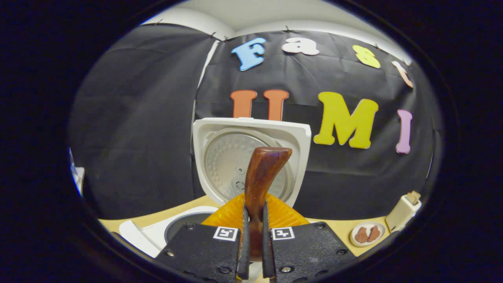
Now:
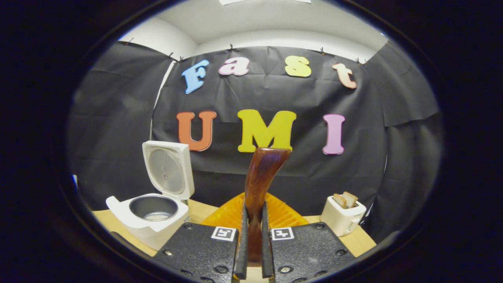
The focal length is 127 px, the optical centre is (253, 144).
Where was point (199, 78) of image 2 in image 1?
[256, 54]
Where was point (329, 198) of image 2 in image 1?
[403, 197]
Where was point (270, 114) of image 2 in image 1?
[354, 101]
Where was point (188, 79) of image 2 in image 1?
[241, 55]
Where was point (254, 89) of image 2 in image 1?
[332, 70]
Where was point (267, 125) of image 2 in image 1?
[350, 113]
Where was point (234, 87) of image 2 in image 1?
[306, 66]
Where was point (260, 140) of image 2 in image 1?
[341, 131]
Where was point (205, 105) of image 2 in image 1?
[272, 83]
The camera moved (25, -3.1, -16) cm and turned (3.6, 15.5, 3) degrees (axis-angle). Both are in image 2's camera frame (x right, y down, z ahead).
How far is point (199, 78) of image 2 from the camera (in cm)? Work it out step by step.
Same point in image 1: (256, 54)
Lens distortion: too large to triangulate
Depth by eye ≈ 81.8 cm
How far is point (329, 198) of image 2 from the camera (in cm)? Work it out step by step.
Same point in image 1: (403, 197)
Lens distortion: too large to triangulate
Depth by eye ≈ 45.5 cm
